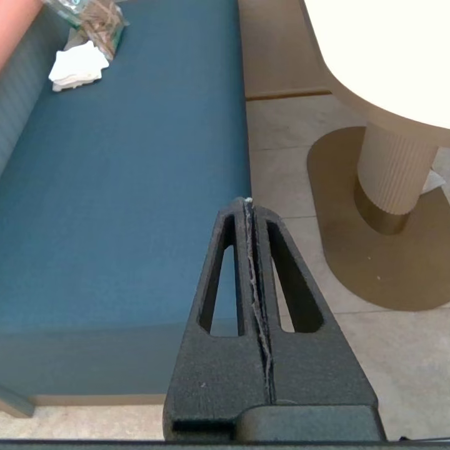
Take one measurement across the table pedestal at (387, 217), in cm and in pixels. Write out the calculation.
Actual span ≈ 40.2 cm
Edges: (321, 239), (445, 199)
Apparent span = √((445 - 321)² + (239 - 199)²) = 130 px
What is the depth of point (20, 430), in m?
0.939
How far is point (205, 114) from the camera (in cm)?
88.8
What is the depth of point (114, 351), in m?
0.672
